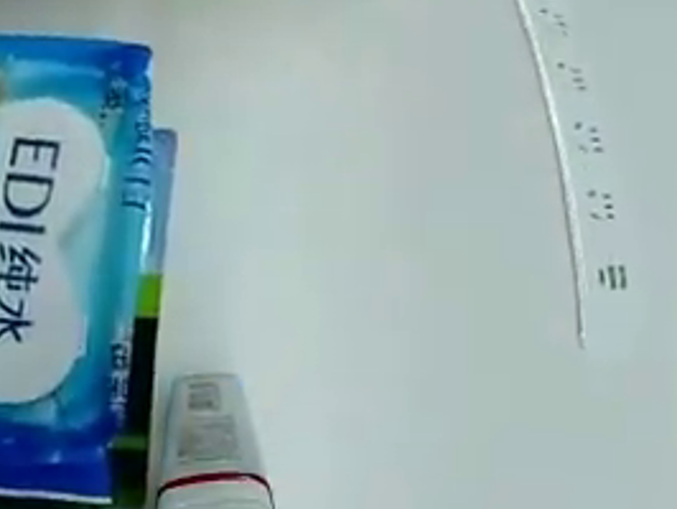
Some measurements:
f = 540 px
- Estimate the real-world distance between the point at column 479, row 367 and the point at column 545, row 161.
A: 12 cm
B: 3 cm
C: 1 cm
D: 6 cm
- A
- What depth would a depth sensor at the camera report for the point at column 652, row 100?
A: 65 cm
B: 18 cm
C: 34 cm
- C
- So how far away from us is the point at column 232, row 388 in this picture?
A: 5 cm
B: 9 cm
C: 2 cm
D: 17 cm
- D
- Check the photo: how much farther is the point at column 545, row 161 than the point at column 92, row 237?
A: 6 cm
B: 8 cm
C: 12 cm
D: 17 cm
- C
